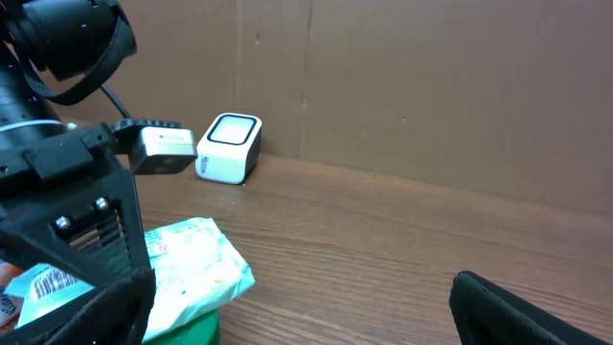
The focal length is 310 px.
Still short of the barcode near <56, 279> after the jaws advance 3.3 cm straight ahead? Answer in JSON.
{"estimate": true}
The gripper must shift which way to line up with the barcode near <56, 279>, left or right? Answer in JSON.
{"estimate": "left"}
